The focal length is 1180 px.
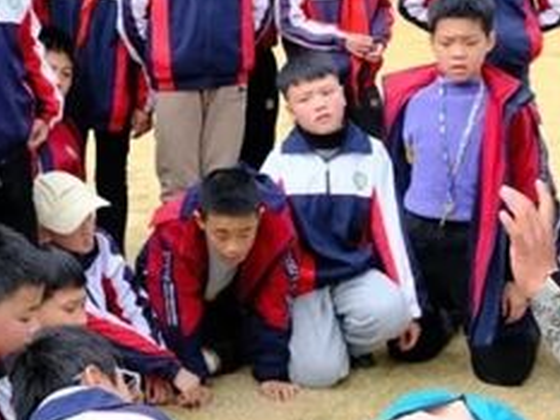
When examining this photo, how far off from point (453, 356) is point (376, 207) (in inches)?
25.7

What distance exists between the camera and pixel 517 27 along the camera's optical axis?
5227 mm

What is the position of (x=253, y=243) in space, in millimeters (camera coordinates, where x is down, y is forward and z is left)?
(111, 3896, 89)

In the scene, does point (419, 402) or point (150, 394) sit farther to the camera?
point (150, 394)

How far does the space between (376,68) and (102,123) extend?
1.38 m

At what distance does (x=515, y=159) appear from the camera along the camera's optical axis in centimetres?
420

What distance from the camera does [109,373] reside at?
2194mm

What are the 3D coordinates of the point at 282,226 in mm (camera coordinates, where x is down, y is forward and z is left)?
(56, 3943, -6)

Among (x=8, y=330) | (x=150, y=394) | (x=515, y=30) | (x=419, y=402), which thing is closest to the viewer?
(x=8, y=330)

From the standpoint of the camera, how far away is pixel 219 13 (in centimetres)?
466

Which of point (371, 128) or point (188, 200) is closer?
point (188, 200)

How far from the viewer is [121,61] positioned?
4.80 m

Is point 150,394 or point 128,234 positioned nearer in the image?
point 150,394

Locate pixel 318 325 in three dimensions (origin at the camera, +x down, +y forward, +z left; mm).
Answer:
(388, 3992, -127)

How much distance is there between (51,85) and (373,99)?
226 cm

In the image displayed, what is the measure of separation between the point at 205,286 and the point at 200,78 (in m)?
1.11

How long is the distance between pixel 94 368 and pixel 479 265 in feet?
7.27

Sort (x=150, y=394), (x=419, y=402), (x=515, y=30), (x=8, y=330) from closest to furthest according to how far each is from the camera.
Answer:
(x=8, y=330), (x=419, y=402), (x=150, y=394), (x=515, y=30)

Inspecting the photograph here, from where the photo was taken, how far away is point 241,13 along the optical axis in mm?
4725

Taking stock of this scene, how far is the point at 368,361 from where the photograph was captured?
4.23 meters

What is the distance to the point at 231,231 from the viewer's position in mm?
3710

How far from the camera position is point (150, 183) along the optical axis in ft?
21.6

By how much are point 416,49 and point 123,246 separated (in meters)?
6.51
